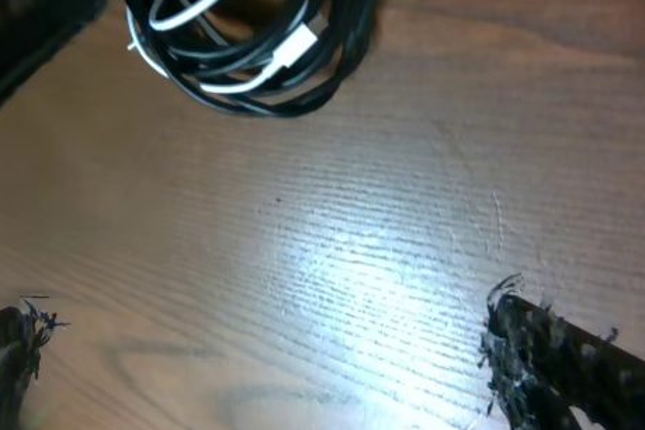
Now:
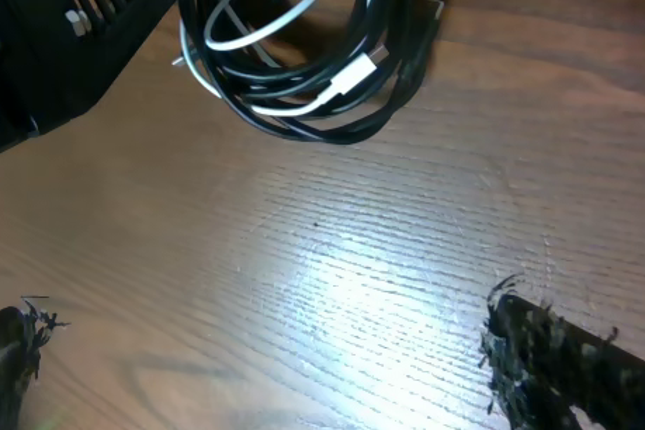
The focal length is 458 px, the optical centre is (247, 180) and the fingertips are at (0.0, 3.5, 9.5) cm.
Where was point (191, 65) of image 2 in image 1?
[140, 47]
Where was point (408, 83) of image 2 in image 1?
[352, 53]
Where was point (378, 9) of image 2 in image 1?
out of view
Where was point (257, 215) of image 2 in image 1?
[222, 195]
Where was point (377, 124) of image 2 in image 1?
[324, 95]
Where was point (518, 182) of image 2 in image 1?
[468, 145]
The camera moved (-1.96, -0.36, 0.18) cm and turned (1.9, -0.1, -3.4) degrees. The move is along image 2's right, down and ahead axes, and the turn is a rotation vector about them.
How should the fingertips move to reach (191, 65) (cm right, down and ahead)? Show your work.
Match in image 1: (140, 47)
Lens distortion: small
Corrected for the turn = (140, 47) rotated by (-1.9, 0.1, 3.4) degrees = (149, 57)
Disparity in x = 149 - 191 = -42 px
Pixels from centre = 149 - 247 = -98 px
Depth = (focal length * move right - pixels from centre * move ahead) / disparity = (458 * (-1.96) - (-98) * 0.18) / (-42) = (-897.68 - (-17.64)) / (-42) = -880.04 / (-42) = 21.0 cm
Right of the camera = (x - centre x) * depth / focal length = (191 - 247) * 21.0 / 458 = -2.6 cm
Down from the camera = (y - centre y) * depth / focal length = (65 - 180) * 21.0 / 458 = -5.3 cm
From the fingertips = (right, down, depth) - fingertips = (-2.6, -5.3, 21.0) - (0.0, 3.5, 9.5) = (-2.6, -8.8, 11.5) cm
Would closing now pinch that exact spot? no
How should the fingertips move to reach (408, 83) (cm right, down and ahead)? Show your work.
Match in image 1: (352, 53)
Lens distortion: small
Corrected for the turn = (352, 53) rotated by (-1.9, 0.1, 3.4) degrees = (359, 76)
Disparity in x = 359 - 408 = -49 px
Pixels from centre = 359 - 247 = 112 px
Depth = (focal length * move right - pixels from centre * move ahead) / disparity = (458 * (-1.96) - 112 * 0.18) / (-49) = (-897.68 - 20.16) / (-49) = -917.84 / (-49) = 18.7 cm
Right of the camera = (x - centre x) * depth / focal length = (408 - 247) * 18.7 / 458 = 6.6 cm
Down from the camera = (y - centre y) * depth / focal length = (83 - 180) * 18.7 / 458 = -4.0 cm
From the fingertips = (right, down, depth) - fingertips = (6.6, -4.0, 18.7) - (0.0, 3.5, 9.5) = (6.6, -7.5, 9.2) cm
Would closing now pinch that exact spot? no
